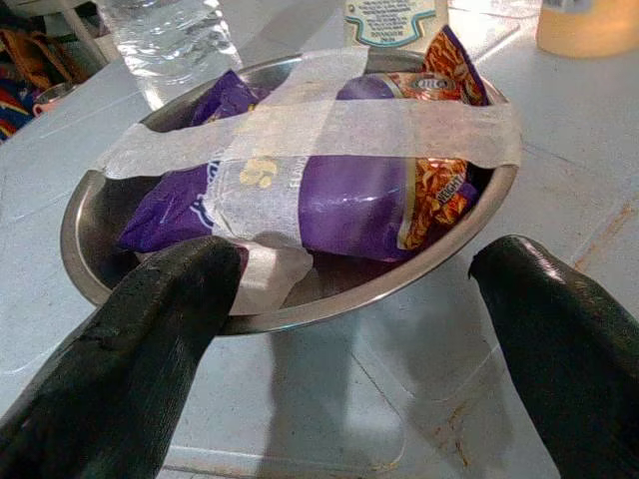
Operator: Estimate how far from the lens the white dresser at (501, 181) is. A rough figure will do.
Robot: Not in this picture
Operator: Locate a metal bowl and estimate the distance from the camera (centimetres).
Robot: (89, 250), 13 centimeters
